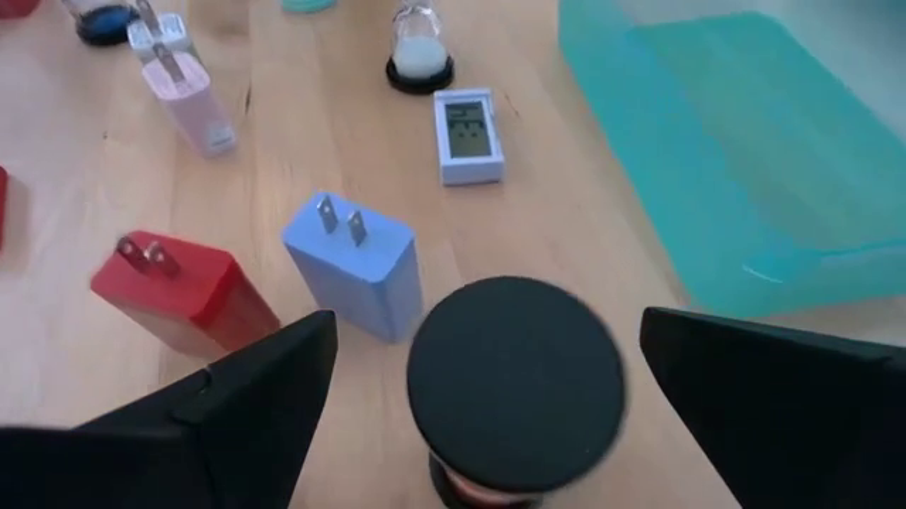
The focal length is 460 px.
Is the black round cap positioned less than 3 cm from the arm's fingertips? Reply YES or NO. YES
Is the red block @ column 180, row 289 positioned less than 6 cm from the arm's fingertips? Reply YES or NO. NO
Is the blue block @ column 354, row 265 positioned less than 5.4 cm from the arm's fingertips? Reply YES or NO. NO
